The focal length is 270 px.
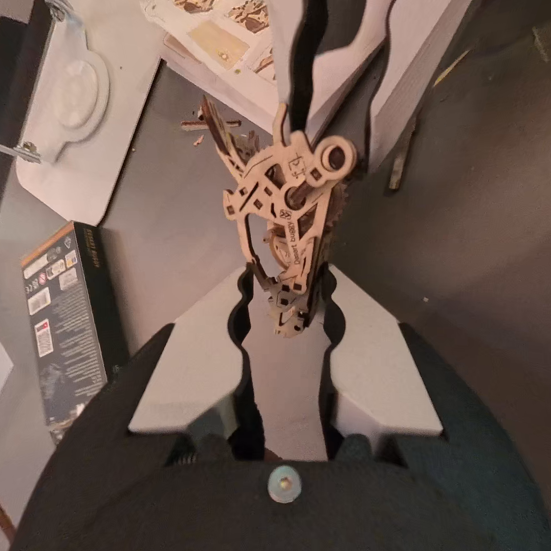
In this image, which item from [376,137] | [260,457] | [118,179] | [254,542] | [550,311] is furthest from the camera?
[118,179]

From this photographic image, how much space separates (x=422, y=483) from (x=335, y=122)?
197mm

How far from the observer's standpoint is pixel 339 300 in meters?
0.102

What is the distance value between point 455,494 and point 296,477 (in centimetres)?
3.0

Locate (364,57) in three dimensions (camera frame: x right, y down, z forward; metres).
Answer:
(0.054, -0.131, 0.173)

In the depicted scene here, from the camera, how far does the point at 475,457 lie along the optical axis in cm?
5.2

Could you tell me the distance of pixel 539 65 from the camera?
5.58 inches

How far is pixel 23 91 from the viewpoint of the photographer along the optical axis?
34.7 centimetres

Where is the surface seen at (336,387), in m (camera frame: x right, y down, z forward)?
(0.016, 0.029, 0.068)

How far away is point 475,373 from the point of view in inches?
5.56

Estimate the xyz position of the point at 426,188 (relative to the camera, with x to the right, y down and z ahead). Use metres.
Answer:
(0.089, -0.050, 0.159)

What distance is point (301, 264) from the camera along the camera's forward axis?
0.123 m

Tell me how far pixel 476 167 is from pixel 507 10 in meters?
0.082

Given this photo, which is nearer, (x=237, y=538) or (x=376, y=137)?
(x=237, y=538)

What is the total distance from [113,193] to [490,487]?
320 millimetres

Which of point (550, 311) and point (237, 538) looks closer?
point (237, 538)

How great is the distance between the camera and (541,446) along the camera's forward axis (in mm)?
126

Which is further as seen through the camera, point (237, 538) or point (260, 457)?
point (260, 457)

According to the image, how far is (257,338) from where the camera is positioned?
19.9 cm

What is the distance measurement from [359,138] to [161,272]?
0.185 m

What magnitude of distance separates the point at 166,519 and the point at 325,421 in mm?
149

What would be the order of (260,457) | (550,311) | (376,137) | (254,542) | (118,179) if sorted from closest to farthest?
1. (254,542)
2. (376,137)
3. (550,311)
4. (260,457)
5. (118,179)

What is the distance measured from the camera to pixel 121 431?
0.199ft
